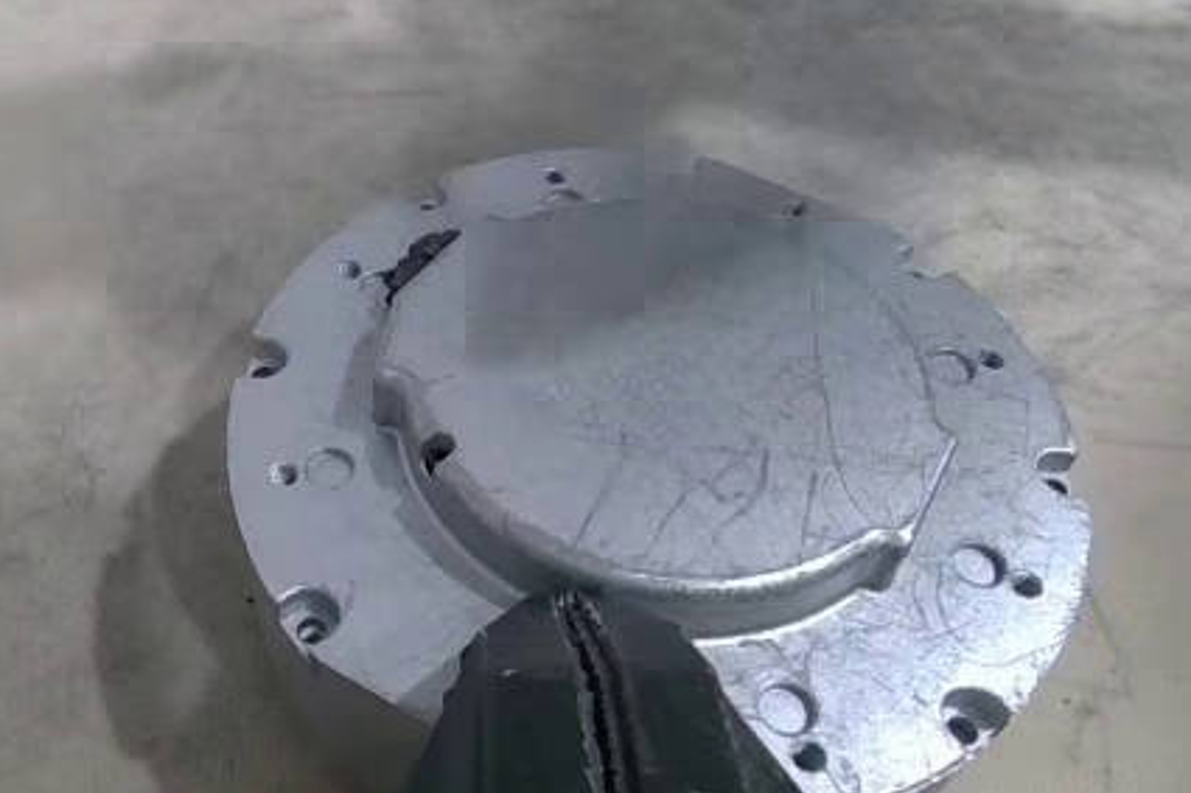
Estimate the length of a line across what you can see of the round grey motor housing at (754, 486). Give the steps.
Physical size ~ 8.9 cm
Opposite edges: (229, 448), (1087, 511)
Size in pixels = sqrt((1087 - 229)**2 + (511 - 448)**2) = 860 px
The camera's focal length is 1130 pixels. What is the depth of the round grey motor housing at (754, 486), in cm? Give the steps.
Distance from the camera = focal length * physical size / size in pixels = 1130 * 8.9 / 860 = 11.7 cm
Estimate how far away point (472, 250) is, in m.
0.127
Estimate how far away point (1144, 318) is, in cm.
18.7
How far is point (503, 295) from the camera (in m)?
0.122
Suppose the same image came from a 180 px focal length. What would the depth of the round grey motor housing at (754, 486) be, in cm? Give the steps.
Distance from the camera = focal length * physical size / size in pixels = 180 * 8.9 / 860 = 1.9 cm
